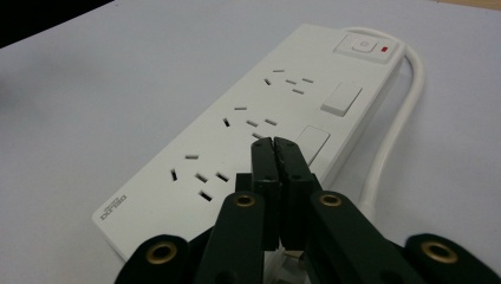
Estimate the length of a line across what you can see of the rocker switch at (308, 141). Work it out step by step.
Actual size ~ 1.3 cm
Endpoints: (300, 136), (319, 149)
Apparent size = sqrt((319 - 300)**2 + (149 - 136)**2) = 23 px
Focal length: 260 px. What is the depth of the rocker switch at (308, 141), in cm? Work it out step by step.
Depth = focal length * actual size / apparent size = 260 * 1.3 / 23 = 14.7 cm
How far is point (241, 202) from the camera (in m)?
0.072
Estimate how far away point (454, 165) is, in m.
0.143
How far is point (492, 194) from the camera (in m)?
0.130
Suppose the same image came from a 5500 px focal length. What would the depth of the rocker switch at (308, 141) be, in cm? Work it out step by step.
Depth = focal length * actual size / apparent size = 5500 * 1.3 / 23 = 310.9 cm
